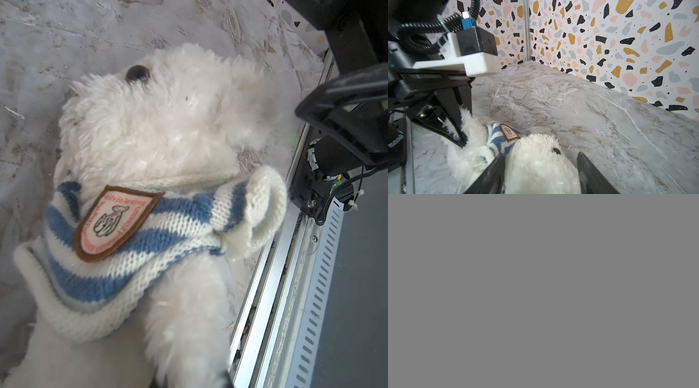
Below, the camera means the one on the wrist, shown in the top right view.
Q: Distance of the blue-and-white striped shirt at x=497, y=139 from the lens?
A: around 0.147 metres
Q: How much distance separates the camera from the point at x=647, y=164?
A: around 0.272 metres
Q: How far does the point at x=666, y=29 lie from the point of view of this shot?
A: around 0.390 metres
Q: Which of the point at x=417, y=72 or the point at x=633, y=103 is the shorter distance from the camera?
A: the point at x=417, y=72
